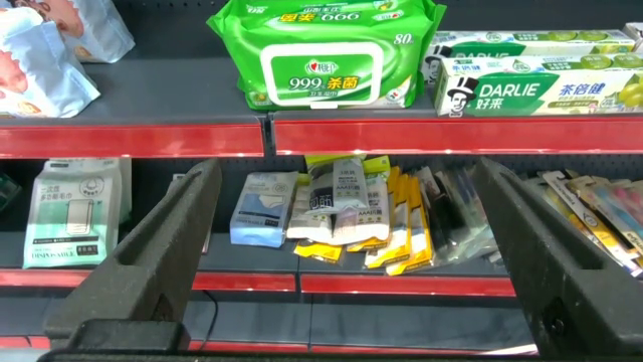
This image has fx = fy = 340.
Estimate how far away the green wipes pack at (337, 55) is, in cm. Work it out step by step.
True size ≈ 18.5 cm
Endpoints: (231, 55), (423, 55)
Size in the image = 423 - 231 = 192 px
Distance from the camera = focal length × true size / size in the image = 340 × 18.5 / 192 = 32.8 cm
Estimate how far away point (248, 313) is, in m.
1.025
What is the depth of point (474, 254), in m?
0.671
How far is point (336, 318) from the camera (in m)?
0.990
